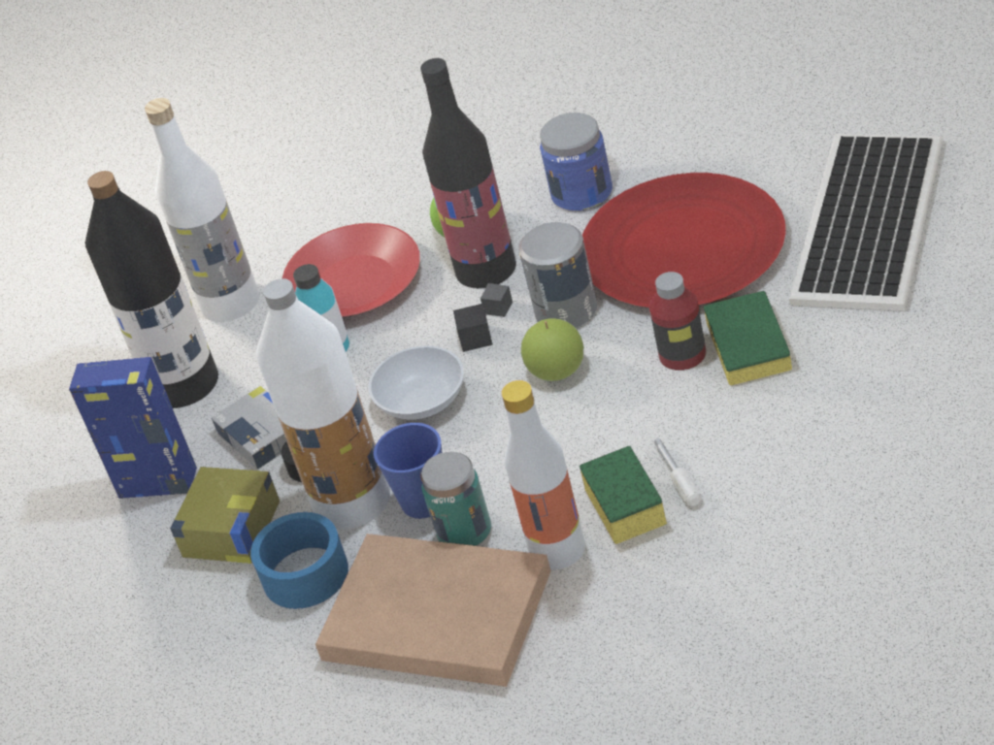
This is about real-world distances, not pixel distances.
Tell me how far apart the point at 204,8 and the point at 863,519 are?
1431 mm

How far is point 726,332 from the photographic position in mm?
2382

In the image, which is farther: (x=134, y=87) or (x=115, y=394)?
(x=134, y=87)

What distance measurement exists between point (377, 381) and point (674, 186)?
45.8 centimetres

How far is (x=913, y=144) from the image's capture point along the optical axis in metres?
2.58

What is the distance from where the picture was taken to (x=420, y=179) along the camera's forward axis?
2.74m

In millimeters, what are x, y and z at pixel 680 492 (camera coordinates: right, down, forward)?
(193, 126, 2242)

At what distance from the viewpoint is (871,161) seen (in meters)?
2.57

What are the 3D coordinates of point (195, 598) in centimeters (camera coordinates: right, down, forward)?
(-32.2, 24.1, 228.2)

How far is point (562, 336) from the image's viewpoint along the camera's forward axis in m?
2.38

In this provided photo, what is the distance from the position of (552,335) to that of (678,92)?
535 millimetres

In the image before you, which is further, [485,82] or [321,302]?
[485,82]

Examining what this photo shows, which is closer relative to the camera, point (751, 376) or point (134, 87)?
point (751, 376)

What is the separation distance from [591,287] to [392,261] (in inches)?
11.31

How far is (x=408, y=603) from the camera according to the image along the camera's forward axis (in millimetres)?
2180

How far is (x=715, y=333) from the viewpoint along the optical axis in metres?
2.38

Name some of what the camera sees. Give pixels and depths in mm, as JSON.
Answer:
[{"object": "block", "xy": [496, 300], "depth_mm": 2499}]

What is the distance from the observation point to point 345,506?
228.9 centimetres
